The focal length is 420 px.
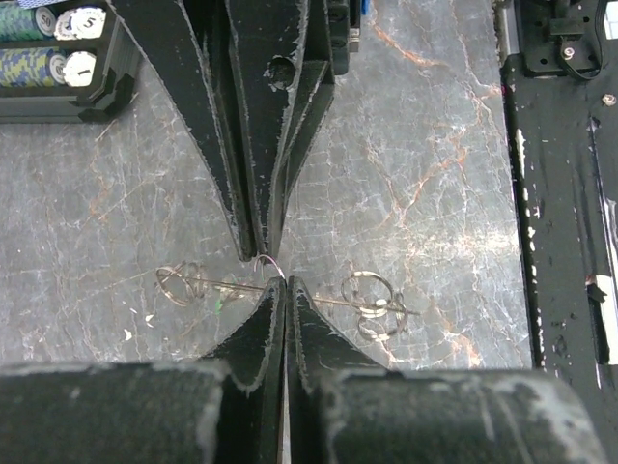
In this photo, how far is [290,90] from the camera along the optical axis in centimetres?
11.6

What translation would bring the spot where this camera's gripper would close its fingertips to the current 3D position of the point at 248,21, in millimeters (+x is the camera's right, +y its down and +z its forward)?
(-7, -71, -47)

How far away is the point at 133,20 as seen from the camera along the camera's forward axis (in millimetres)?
105

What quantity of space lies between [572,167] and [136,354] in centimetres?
42.2

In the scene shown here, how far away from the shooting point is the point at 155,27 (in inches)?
4.17

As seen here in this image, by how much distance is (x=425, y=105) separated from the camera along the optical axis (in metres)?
0.400

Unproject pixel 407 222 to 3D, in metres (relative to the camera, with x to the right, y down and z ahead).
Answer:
(0.087, -0.008, 0.376)

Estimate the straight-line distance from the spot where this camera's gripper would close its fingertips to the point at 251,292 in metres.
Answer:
0.236

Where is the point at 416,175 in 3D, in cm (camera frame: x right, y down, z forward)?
(9.8, -5.1, 38.5)

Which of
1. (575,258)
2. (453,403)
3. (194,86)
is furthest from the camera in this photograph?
(575,258)

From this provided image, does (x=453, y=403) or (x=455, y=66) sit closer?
(x=453, y=403)

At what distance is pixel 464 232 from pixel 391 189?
2.89 inches

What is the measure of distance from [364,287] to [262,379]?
30.8 cm

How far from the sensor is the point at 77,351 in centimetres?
38.4

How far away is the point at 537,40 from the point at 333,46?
33.9 centimetres

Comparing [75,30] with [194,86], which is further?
[75,30]

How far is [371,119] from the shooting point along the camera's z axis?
0.404 metres

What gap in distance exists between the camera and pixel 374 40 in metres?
0.424

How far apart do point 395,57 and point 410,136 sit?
3.41 inches

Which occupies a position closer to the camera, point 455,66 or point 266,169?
point 266,169

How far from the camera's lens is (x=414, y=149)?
1.285ft

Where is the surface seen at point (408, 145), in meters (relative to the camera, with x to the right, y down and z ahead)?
(0.093, -0.080, 0.393)

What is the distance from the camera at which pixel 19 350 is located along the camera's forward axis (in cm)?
39.1

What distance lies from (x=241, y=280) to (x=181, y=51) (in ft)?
0.943

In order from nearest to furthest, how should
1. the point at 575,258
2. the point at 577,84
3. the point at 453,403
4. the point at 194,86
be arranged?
the point at 453,403
the point at 194,86
the point at 575,258
the point at 577,84

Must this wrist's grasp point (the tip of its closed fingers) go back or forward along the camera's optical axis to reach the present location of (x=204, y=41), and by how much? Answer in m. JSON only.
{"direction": "back", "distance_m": 0.037}

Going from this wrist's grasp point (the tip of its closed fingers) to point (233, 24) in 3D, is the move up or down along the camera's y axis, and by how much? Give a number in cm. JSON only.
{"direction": "up", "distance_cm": 7.1}
